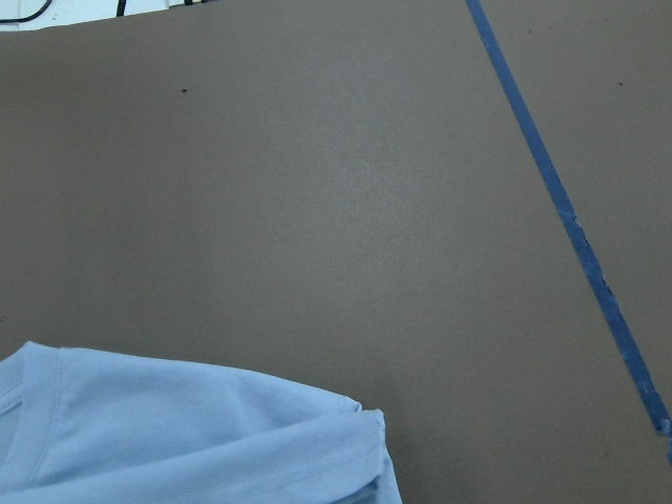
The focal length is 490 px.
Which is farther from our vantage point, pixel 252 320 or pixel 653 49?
pixel 653 49

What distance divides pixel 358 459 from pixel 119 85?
281 millimetres

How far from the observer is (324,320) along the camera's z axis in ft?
0.870

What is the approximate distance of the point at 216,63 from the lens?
13.26 inches

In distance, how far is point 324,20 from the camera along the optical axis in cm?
35.4

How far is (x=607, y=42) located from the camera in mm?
349

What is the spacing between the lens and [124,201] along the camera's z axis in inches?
11.55

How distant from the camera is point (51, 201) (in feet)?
0.961

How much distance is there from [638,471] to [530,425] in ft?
0.179

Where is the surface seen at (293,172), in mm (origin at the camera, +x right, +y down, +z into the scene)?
(-27, -48, 303)

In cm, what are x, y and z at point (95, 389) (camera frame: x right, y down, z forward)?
(-12.4, 7.1, 24.9)

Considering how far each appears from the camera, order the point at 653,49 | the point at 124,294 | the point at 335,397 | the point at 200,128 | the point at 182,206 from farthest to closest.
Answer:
the point at 653,49 → the point at 200,128 → the point at 182,206 → the point at 124,294 → the point at 335,397

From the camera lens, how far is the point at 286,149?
1.015 feet

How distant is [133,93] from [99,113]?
2.6cm

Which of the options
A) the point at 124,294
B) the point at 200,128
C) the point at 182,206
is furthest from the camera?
the point at 200,128

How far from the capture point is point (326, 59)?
0.339 m

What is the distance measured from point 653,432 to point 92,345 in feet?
0.962

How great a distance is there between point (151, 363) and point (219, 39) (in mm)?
230

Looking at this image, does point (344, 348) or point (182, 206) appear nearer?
point (344, 348)

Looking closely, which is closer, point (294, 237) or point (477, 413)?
point (477, 413)

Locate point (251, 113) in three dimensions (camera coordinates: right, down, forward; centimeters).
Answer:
(-5.7, -9.0, 32.0)

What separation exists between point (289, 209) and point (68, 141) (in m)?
0.151

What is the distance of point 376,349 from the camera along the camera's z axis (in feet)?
0.852
